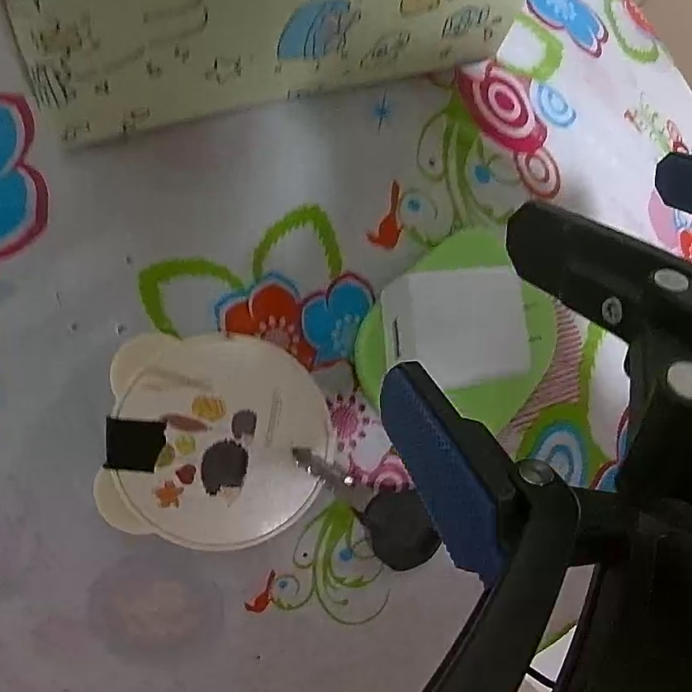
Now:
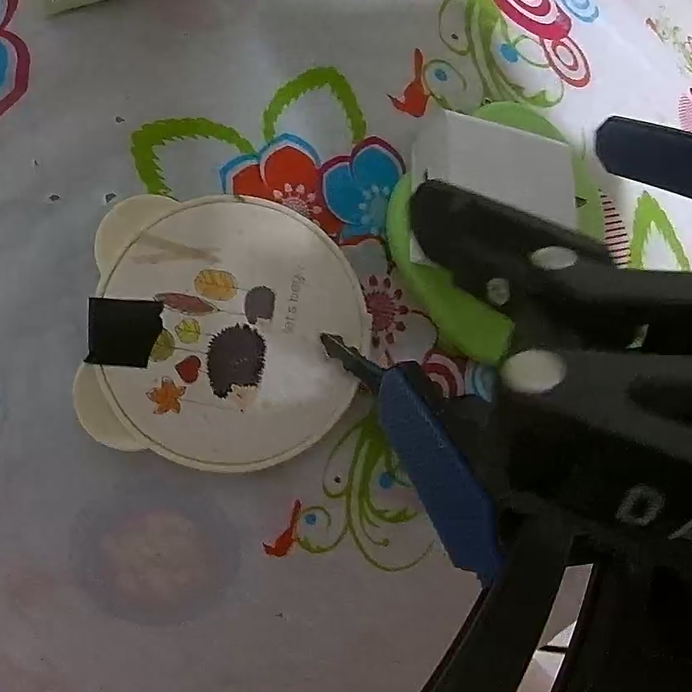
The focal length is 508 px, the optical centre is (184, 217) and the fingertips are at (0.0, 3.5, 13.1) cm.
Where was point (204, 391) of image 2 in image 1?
[198, 491]
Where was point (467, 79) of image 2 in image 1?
[439, 206]
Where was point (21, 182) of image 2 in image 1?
[44, 312]
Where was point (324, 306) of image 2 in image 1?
[296, 423]
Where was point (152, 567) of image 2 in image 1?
[153, 620]
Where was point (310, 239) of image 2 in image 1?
[287, 368]
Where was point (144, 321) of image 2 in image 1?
[151, 435]
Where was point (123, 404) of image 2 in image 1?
[134, 499]
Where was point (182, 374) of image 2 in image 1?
[181, 477]
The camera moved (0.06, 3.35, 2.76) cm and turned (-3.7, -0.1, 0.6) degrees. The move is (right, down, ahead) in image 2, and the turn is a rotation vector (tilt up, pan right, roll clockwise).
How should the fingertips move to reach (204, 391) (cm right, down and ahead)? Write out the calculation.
Match in image 1: (198, 491)
Lens distortion: too large to triangulate
Depth ≈ 12.3 cm
Right of the camera ≈ 0.5 cm
Down from the camera ≈ 4.4 cm
From the fingertips = (right, down, depth) - fingertips = (0.5, 4.4, 12.3) - (0.0, 3.5, 13.1) = (0.5, 0.9, -0.8) cm
Between the fingers? yes
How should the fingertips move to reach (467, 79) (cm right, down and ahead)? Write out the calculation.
Match in image 1: (439, 206)
Lens distortion: too large to triangulate
Depth ≈ 16.2 cm
Right of the camera ≈ 10.5 cm
Down from the camera ≈ -5.1 cm
From the fingertips = (right, down, depth) - fingertips = (10.5, -5.1, 16.2) - (0.0, 3.5, 13.1) = (10.5, -8.6, 3.1) cm
Between the fingers? no
